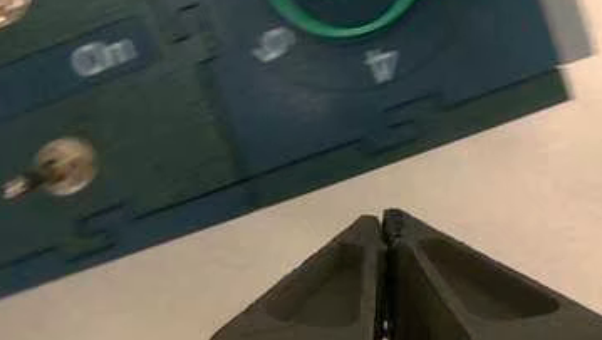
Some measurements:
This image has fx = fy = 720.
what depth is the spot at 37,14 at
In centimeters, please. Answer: The spot at 37,14 sits about 21.5 cm away.
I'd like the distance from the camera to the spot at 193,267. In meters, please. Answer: Its depth is about 0.242 m.
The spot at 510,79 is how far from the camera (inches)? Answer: 8.7 in, roughly.
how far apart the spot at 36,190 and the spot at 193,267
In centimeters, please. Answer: The distance is about 5.6 cm.
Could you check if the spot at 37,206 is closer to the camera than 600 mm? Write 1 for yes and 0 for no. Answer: 1
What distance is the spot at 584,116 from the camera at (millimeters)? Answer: 238 mm.
